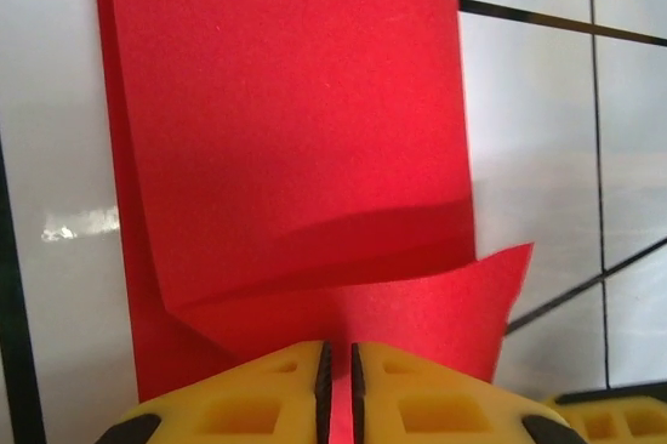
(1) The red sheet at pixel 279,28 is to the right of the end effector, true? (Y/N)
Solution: N.
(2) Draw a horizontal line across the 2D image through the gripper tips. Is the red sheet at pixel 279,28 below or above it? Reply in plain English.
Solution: The red sheet at pixel 279,28 appears above the gripper tips in the 2D image.
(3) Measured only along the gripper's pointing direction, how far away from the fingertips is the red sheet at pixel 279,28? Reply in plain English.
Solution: Looking down the gripper's axis, the fingertips are behind the red sheet at pixel 279,28 by 3.3 centimetres.
